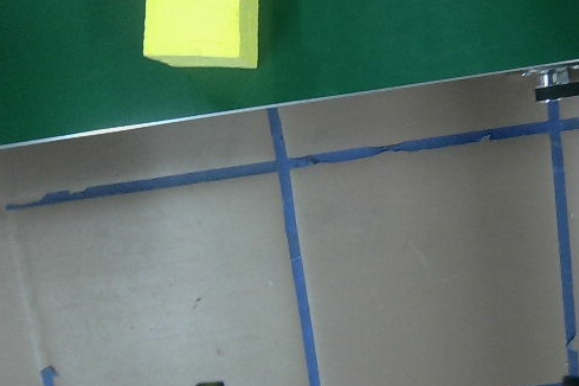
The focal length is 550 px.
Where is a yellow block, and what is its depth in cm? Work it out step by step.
Location: (200, 18)
Edges: (146, 11), (257, 11)
Size in the image = 257 − 146 = 111 px
Physical size ≈ 7.5 cm
Distance from the camera = focal length × physical size / size in the image = 550 × 7.5 / 111 = 37.2 cm
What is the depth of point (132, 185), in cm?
50.3
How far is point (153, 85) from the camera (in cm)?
40.8
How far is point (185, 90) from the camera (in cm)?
40.9
